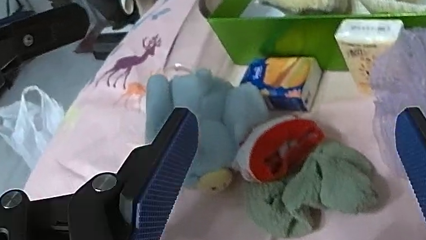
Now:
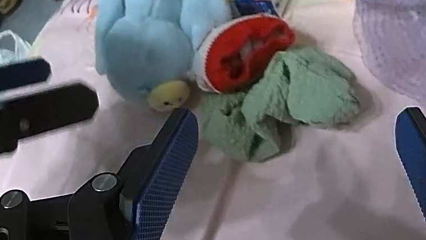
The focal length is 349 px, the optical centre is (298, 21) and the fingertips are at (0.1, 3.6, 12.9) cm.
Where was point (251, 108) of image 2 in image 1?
[290, 198]
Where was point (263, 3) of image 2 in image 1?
[294, 100]
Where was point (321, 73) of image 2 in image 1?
[347, 171]
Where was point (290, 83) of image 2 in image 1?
[322, 180]
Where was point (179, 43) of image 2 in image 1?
[224, 139]
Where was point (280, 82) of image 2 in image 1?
[314, 178]
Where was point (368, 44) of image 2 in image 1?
[385, 142]
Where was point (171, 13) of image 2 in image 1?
[216, 113]
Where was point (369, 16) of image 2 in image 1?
[386, 120]
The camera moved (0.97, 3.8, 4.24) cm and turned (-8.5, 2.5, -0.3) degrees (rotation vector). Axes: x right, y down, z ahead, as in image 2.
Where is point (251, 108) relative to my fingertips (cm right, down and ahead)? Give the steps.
In image 1: (290, 198)
Lens distortion: too large to triangulate
Depth by eye ≈ 18.0 cm
Right of the camera = (x - centre x) * depth / focal length = (251 - 298) * 18.0 / 349 = -2.4 cm
Down from the camera = (y - centre y) * depth / focal length = (108 - 21) * 18.0 / 349 = 4.5 cm
From the fingertips = (right, down, depth) - fingertips = (-2.4, 4.5, 18.0) - (0.1, 3.6, 12.9) = (-2.5, 0.9, 5.1) cm
Is that point where the fingertips would close? no
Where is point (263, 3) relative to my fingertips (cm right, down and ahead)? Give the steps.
In image 1: (294, 100)
Lens distortion: small
With the camera's turn undone = (294, 100) rotated by (8.5, -2.5, 0.3) degrees = (279, 47)
Shift in y = 47 - 3 = 44 px
Pixels from centre = 47 - 21 = 26 px
Depth = (focal length * move down - pixels from centre * move ahead) / shift = (349 * 3.8 - 26 * 4.24) / 44 = (1326.2 - 110.24) / 44 = 1215.96 / 44 = 27.6 cm
Right of the camera = (x - centre x) * depth / focal length = (263 - 298) * 27.6 / 349 = -2.8 cm
Down from the camera = (y - centre y) * depth / focal length = (3 - 21) * 27.6 / 349 = -1.4 cm
From the fingertips = (right, down, depth) - fingertips = (-2.8, -1.4, 27.6) - (0.1, 3.6, 12.9) = (-2.9, -5.0, 14.7) cm
Is that point where the fingertips would close? no
